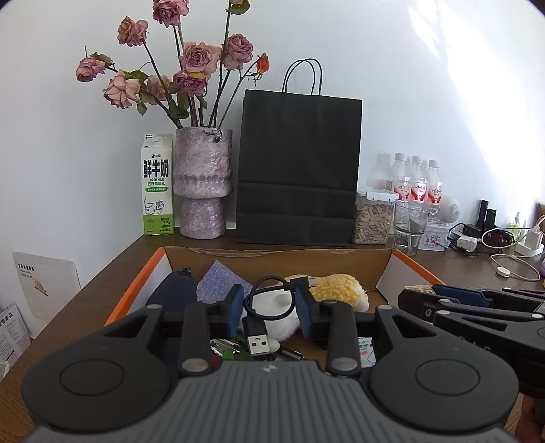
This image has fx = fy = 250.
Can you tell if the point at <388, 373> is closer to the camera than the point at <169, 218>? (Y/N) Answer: Y
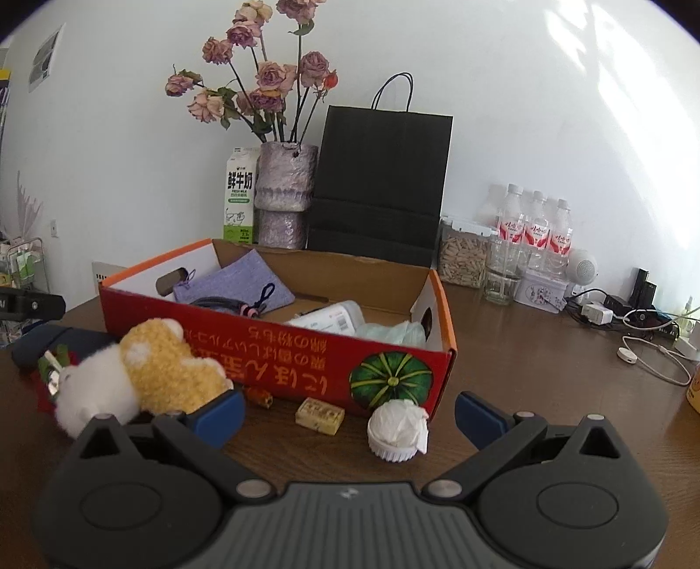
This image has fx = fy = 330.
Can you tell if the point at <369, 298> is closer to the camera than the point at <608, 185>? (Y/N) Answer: Y
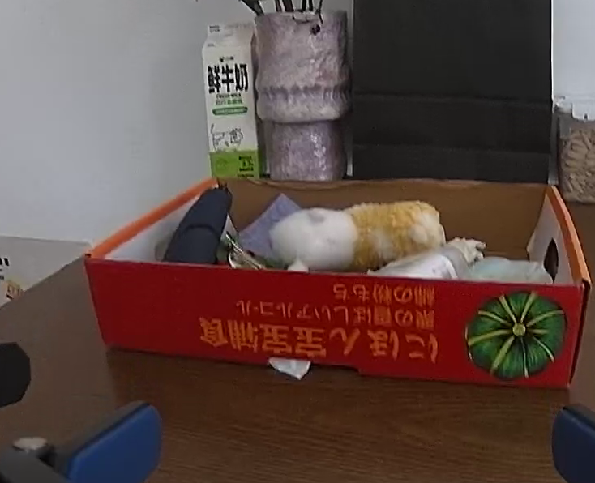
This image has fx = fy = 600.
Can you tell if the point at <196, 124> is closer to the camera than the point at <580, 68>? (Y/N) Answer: N
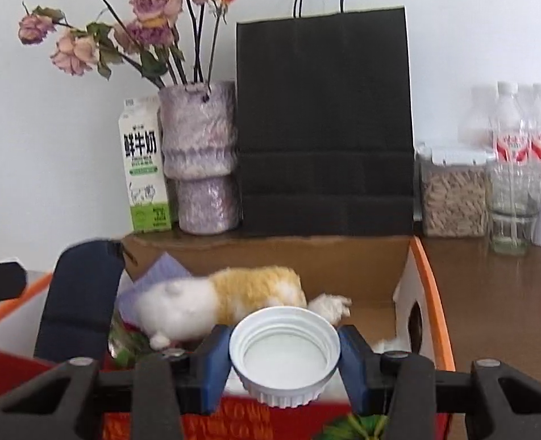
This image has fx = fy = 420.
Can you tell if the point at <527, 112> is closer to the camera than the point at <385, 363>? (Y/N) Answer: N
